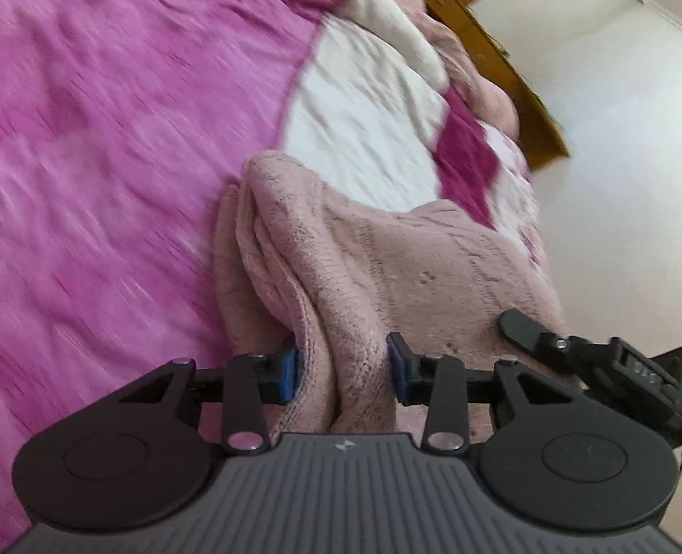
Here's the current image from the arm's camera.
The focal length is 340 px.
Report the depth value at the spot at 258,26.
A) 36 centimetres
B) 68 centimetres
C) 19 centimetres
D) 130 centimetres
A
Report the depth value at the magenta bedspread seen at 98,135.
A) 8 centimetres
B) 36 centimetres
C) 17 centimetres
C
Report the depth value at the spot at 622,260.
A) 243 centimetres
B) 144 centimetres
B
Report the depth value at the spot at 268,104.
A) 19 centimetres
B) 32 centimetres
B
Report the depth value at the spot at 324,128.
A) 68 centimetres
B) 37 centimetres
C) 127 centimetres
B
